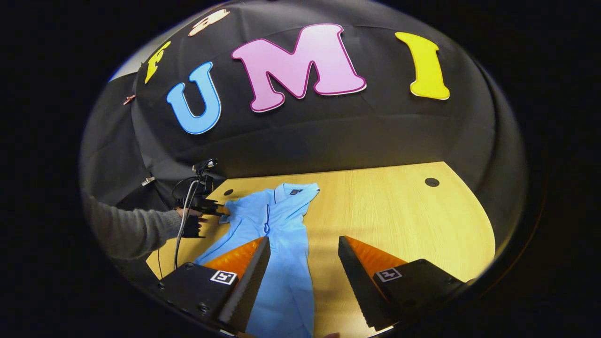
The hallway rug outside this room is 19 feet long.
Query: The shirt at x=281, y=225 vs the surface at x=310, y=143, which is nearer the lens?
Result: The shirt at x=281, y=225.
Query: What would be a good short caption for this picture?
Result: Gripper's view of a blue garment on a table
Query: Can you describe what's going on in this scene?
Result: A blue garment is spread out on a light wooden table, with an orange and black gripper reaching in from the bottom. On the left, an arm in a grey sleeve is next to a black device near the garment. Behind the table, big colourful letters hang on a dark cloth backdrop.
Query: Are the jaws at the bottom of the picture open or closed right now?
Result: The gripper is open, with a wide gap between its two jaws.
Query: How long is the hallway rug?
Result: 19 feet
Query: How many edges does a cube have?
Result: A cube has 12 edges.
